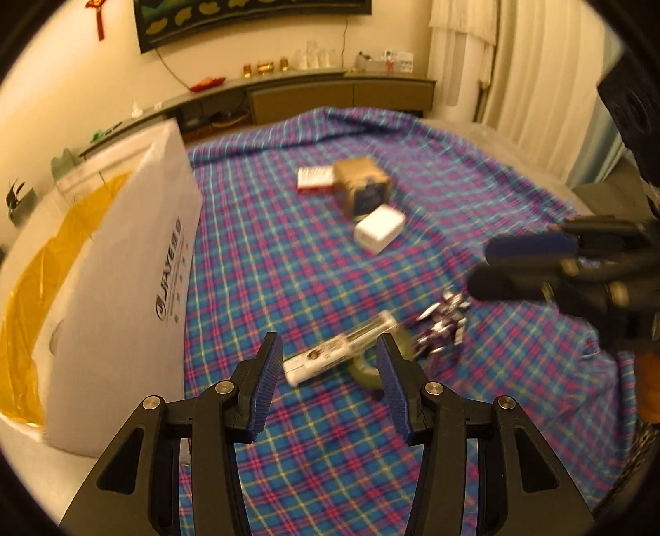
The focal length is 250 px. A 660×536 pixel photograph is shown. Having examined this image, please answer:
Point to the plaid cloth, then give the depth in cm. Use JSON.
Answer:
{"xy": [412, 453], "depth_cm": 12.6}

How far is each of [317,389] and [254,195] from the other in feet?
0.778

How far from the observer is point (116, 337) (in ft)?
0.312

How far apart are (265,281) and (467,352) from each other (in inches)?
7.04

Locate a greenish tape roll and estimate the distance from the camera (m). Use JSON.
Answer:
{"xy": [365, 369], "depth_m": 0.156}

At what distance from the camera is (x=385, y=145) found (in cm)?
36.9

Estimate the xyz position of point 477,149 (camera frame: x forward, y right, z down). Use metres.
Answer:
(0.358, 0.269, -0.222)

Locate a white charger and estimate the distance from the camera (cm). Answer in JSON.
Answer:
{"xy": [380, 229], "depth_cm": 22.5}

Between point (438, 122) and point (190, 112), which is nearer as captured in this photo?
point (438, 122)

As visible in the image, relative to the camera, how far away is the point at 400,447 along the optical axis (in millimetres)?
129

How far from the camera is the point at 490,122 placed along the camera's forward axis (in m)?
1.333

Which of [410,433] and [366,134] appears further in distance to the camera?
[366,134]

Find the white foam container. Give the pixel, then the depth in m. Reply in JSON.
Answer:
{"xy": [120, 288], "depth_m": 0.106}

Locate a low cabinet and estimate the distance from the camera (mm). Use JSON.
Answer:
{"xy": [330, 95], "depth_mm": 1162}

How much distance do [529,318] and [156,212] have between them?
1.079 feet

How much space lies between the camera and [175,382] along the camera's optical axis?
146 millimetres

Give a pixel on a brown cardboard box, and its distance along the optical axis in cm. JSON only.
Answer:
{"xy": [361, 185], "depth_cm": 23.1}

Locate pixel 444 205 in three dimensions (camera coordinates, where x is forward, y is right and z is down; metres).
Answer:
(0.277, 0.143, -0.081)

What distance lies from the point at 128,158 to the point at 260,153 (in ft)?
0.697

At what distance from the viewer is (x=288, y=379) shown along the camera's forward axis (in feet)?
0.519

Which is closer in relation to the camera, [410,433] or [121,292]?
[410,433]

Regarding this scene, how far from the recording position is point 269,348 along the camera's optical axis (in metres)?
0.102

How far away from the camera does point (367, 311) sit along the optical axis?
0.645ft
